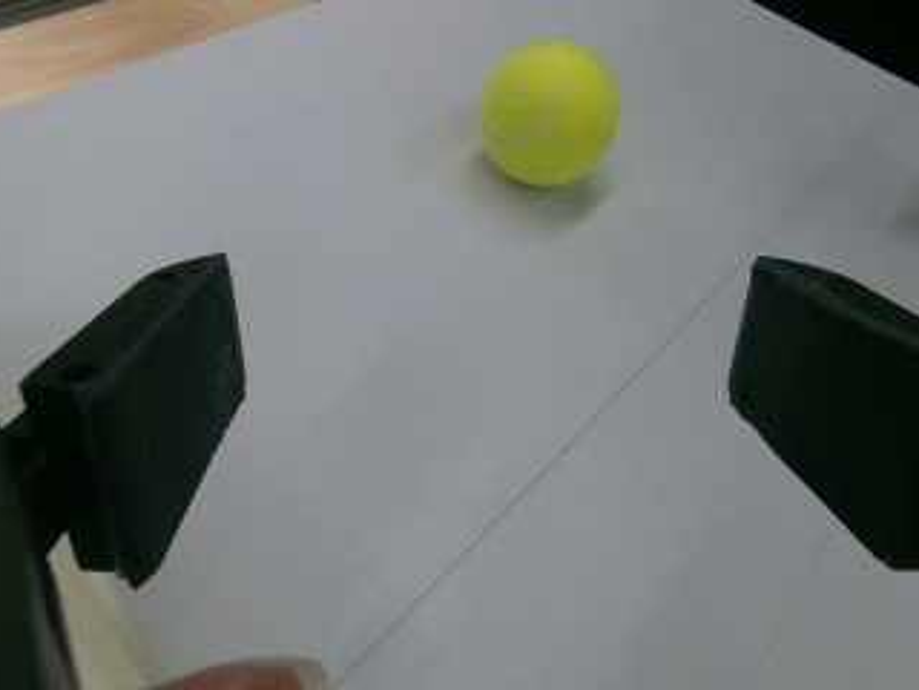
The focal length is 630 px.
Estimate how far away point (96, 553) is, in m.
0.074
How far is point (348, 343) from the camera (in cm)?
24.8
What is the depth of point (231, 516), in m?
0.203
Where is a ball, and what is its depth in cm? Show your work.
Position in the image: (549, 113)
Opposite edges: (549, 41), (549, 188)
Apparent span = 188 - 41 = 147 px
Real span: about 6.4 cm
Distance = focal length * real span / apparent span = 630 * 6.4 / 147 = 27.4 cm
